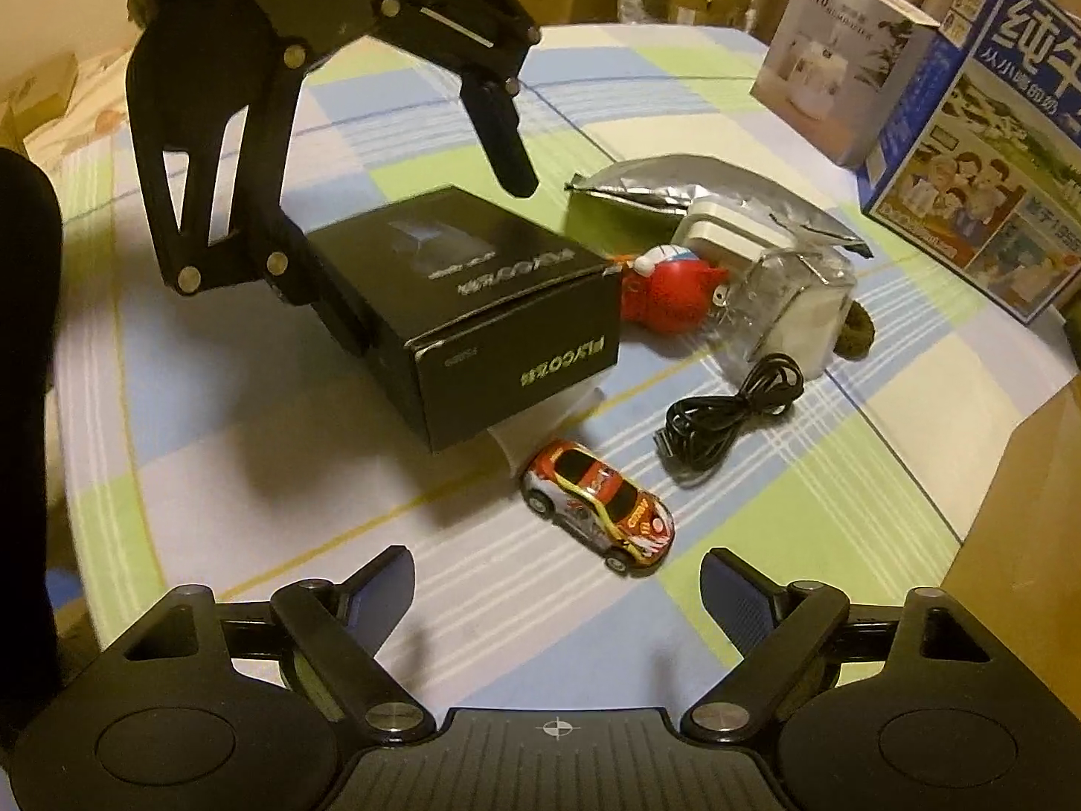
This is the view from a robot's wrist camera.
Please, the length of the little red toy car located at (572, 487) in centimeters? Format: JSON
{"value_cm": 6.4}

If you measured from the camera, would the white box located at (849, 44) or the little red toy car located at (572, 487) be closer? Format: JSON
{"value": "little red toy car"}

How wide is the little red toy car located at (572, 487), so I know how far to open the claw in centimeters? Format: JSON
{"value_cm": 2.9}

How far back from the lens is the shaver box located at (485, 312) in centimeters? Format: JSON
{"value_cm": 16.0}

